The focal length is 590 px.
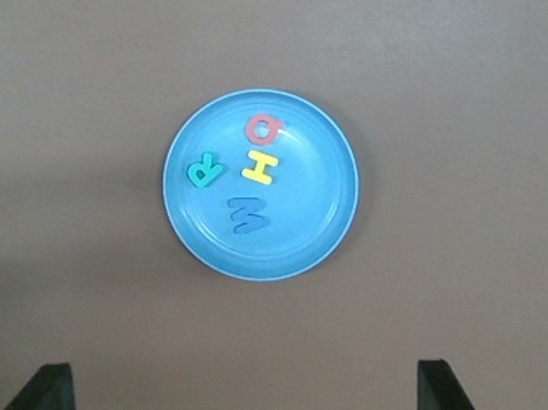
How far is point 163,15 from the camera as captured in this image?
1.909ft

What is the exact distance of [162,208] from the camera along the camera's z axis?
625mm

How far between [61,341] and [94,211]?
154mm

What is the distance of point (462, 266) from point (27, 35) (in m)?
0.514

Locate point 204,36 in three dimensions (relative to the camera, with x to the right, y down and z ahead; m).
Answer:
(-0.071, -0.172, 0.585)

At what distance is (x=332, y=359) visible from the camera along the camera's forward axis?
652mm

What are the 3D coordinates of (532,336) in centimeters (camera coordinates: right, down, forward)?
(27.9, 14.2, 63.6)

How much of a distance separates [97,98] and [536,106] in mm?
452

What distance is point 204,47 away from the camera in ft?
1.926

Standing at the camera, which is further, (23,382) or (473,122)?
(23,382)

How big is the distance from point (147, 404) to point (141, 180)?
0.255 m

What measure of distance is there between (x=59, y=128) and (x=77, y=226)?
106 mm

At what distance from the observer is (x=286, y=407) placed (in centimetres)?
66.7

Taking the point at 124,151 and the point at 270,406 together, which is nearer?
the point at 124,151

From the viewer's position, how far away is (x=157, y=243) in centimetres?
63.3

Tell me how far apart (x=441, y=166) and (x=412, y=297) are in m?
0.145

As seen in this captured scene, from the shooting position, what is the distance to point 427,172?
60.3cm

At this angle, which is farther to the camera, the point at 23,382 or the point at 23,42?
the point at 23,382

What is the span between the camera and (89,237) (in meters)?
0.636

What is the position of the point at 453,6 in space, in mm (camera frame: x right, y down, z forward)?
(180, -199, 566)

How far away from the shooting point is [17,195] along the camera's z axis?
63.0 centimetres
